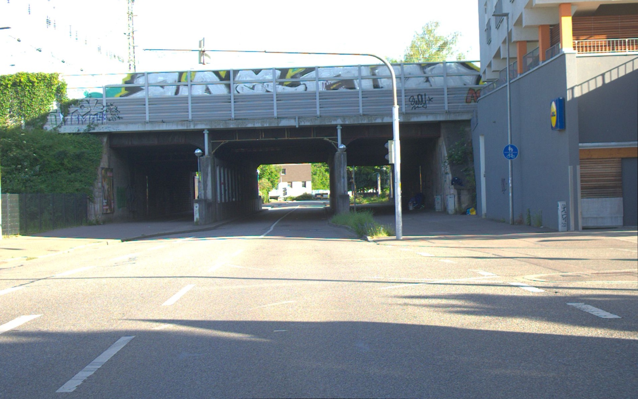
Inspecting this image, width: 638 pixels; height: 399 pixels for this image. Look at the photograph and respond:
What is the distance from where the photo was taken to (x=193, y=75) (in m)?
66.8

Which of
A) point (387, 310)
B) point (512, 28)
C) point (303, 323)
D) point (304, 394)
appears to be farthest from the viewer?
point (512, 28)

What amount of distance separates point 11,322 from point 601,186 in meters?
26.0

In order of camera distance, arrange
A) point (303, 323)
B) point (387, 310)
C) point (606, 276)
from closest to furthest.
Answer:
point (303, 323), point (387, 310), point (606, 276)

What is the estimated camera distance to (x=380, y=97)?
66.7m

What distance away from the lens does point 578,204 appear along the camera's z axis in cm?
3582

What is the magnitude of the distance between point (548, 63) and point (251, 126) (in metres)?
28.7

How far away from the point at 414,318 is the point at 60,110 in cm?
5669

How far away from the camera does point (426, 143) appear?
254ft

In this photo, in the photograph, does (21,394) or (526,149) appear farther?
(526,149)

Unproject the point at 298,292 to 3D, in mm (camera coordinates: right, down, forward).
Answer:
(-272, 1395, 16451)

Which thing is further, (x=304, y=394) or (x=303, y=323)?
(x=303, y=323)

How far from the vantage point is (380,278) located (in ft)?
61.7

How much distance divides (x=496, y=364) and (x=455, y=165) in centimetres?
5410

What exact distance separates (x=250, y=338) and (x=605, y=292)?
6.16 m

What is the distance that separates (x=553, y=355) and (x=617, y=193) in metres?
27.2

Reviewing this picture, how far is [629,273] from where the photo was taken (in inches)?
758

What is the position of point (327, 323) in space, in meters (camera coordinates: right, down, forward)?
(0.12, 1.42, 12.71)

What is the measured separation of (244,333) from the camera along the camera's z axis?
12020 millimetres

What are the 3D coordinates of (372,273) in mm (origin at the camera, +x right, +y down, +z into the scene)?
(969, 1367, 20000)

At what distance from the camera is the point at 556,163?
39.0 m

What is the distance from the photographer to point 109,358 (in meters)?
10.4

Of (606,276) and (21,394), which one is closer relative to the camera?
(21,394)
